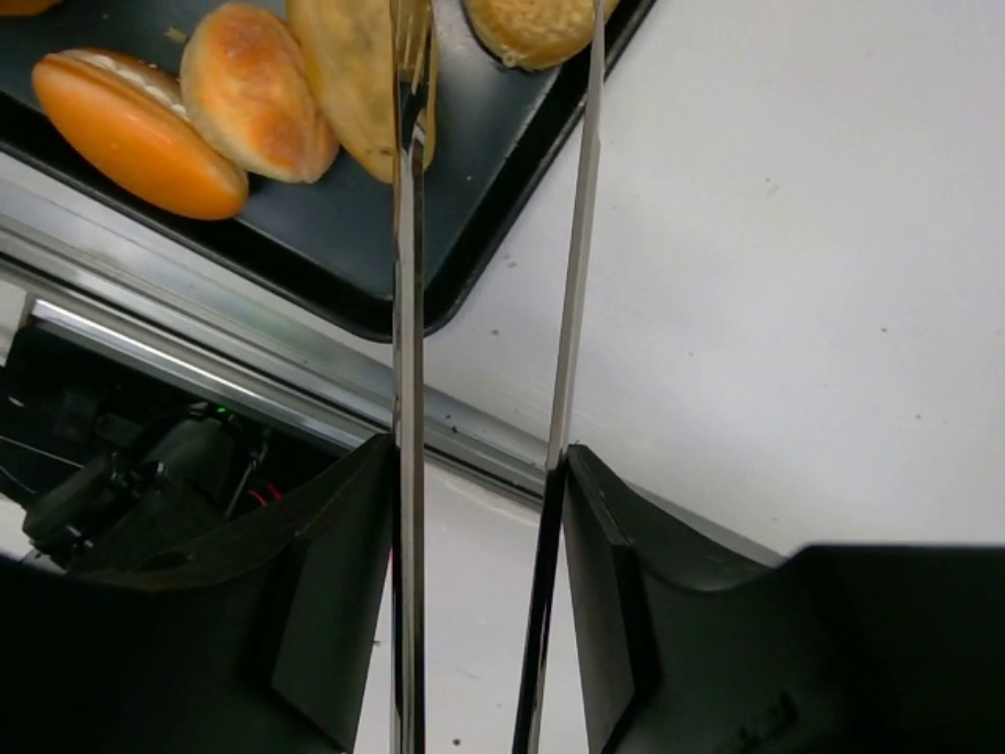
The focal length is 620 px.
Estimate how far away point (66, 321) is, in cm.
30.4
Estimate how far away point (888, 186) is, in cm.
32.6
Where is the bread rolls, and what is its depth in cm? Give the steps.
Location: (252, 95)
Opposite edges: (193, 124), (305, 78)
Size in the image = sqrt((305 - 193)^2 + (124 - 78)^2) = 121 px
Real size: about 4.5 cm
Distance from the camera = focal length * real size / size in the image = 620 * 4.5 / 121 = 23.1 cm
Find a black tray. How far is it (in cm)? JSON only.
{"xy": [518, 173], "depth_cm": 28.9}
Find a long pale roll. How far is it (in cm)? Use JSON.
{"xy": [354, 79], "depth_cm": 22.5}
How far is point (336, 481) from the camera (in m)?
0.11
